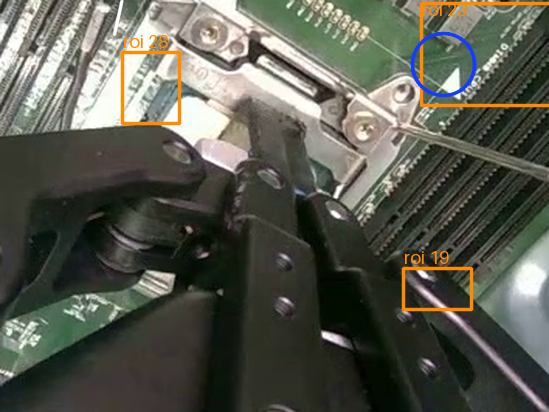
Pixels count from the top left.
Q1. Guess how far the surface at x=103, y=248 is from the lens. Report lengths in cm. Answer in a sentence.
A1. The z-distance from the camera to the surface at x=103, y=248 is 10.7 cm.

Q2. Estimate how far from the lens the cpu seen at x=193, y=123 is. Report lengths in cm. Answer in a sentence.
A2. From the look of it, the cpu seen at x=193, y=123 is 15.5 cm from the camera.

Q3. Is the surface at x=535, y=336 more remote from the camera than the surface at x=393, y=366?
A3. Yes.

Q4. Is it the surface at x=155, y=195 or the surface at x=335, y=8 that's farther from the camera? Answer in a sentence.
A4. Depth comparison of the surface at x=155, y=195 and the surface at x=335, y=8: the farther is the surface at x=335, y=8.

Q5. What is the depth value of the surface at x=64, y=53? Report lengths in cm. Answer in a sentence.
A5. The range from the camera to the surface at x=64, y=53 is 14.8 cm.

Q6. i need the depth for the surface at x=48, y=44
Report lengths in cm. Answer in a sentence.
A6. The photo places the surface at x=48, y=44 at a depth of 14.7 cm.

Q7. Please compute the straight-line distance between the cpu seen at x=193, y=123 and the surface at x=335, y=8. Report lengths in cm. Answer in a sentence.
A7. The surface at x=335, y=8 lies at a distance from the cpu seen at x=193, y=123 of about 4.6 cm.

